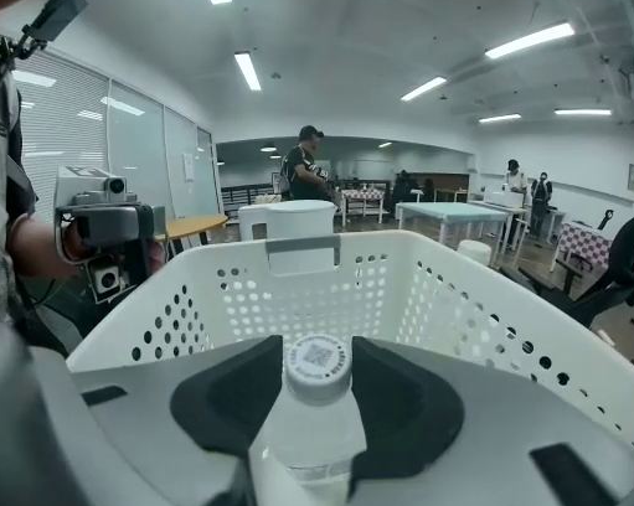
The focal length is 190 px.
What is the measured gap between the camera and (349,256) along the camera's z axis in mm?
214

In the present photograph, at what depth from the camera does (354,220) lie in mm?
4716

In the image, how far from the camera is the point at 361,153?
5.09m

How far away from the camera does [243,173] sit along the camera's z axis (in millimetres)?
5551

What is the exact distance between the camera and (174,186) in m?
2.40

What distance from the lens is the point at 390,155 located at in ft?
16.66

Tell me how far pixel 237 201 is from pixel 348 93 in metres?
4.45

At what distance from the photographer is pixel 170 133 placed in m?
2.13

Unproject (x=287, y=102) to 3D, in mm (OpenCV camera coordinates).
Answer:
(-735, -3708, 3811)

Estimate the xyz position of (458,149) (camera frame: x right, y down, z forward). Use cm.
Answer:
(429.6, -310.4, 441.7)

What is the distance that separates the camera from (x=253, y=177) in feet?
18.56

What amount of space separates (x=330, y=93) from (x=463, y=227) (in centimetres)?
439.6

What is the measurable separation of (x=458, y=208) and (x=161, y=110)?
13.781 ft

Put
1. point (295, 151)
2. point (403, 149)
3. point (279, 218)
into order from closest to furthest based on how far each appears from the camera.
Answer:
point (279, 218) < point (295, 151) < point (403, 149)

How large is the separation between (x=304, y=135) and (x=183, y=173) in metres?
2.35

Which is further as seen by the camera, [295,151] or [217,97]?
[217,97]

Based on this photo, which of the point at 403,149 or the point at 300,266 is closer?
the point at 300,266

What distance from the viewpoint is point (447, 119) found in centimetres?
401.0

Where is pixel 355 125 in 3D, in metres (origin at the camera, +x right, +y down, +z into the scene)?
(1.004, -3.297, 4.230)

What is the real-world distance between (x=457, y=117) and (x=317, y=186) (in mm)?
5622

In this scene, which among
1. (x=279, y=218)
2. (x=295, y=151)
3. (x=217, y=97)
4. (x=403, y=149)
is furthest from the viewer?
(x=403, y=149)

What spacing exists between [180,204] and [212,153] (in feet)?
6.96

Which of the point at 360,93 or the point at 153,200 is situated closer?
the point at 153,200
